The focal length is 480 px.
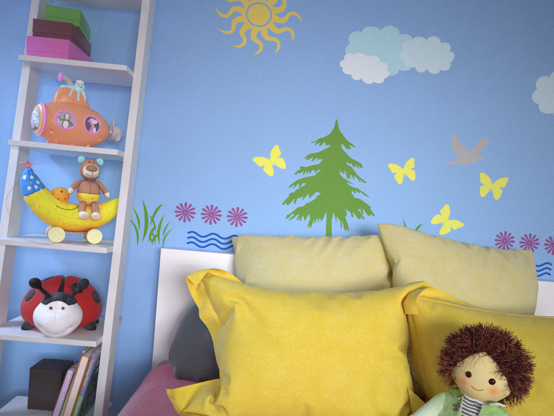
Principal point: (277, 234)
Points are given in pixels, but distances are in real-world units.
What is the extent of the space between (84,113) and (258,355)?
97 cm

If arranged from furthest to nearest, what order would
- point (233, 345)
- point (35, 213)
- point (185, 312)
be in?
point (185, 312), point (35, 213), point (233, 345)

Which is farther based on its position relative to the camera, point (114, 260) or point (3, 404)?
point (3, 404)

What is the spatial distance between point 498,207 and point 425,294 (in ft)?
2.42

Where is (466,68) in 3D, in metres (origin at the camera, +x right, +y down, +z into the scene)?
(0.71, -0.62, 1.79)

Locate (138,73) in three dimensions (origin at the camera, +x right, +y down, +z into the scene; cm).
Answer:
(-46, -54, 159)

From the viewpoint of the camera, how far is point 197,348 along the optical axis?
1.39 metres

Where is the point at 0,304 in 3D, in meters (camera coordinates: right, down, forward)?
(-0.88, 0.22, 1.52)

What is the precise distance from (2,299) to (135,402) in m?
0.59

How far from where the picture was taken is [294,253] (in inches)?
60.6

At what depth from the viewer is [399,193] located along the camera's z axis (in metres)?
1.81

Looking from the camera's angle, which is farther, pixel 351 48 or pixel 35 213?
pixel 351 48

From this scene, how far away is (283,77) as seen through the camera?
1.77m

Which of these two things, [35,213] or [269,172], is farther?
[269,172]

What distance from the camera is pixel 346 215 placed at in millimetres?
1804

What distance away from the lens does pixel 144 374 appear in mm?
1813

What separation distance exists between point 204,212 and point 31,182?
1.92 feet

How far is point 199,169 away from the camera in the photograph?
178 centimetres

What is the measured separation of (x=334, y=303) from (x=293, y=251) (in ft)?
1.21

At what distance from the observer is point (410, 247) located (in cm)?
153

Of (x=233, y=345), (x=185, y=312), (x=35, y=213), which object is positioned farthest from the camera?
(x=185, y=312)

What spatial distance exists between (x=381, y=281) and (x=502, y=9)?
1.14 meters

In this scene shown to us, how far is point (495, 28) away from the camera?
5.85 ft
